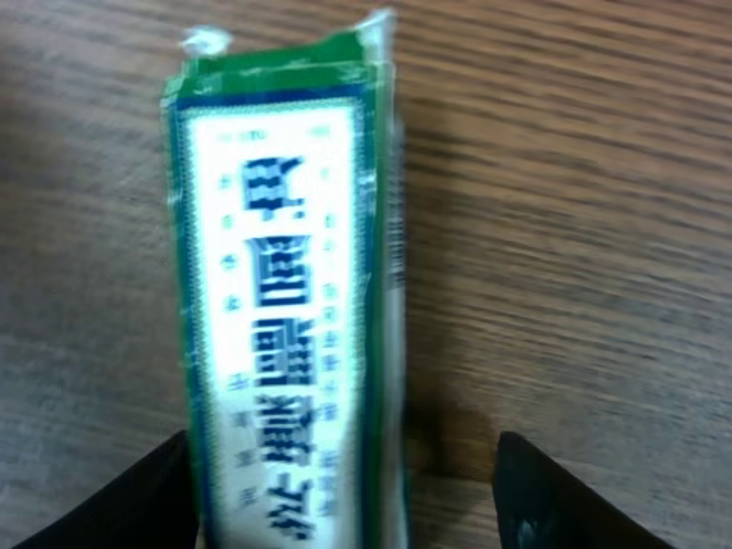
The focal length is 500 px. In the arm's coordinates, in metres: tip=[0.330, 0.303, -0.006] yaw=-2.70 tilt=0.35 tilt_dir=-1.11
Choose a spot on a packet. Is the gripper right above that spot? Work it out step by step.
Packet: at (284, 128)
Spot straight below the gripper: (348, 454)
Gap right in the picture ≈ -0.007 m
Gap up in the picture ≈ 0.054 m
Picture right, in the arm's axes = (cos(yaw), sin(yaw)) = (cos(-2.70), sin(-2.70)) = (-0.904, -0.427)
Picture up, in the arm's axes = (-sin(yaw), cos(yaw)) = (0.427, -0.904)
Move = gap right × picture right + gap up × picture up = -0.007 × (-0.904, -0.427) + 0.054 × (0.427, -0.904) = (0.029, -0.046) m
Goal = tip + move = (0.330, 0.303) + (0.029, -0.046) = (0.359, 0.257) m
Length of the move = √(0.029² + (-0.046)²) = 0.054 m
Lined up (within 0.02 m)? 0.054 ≥ 0.02, so no
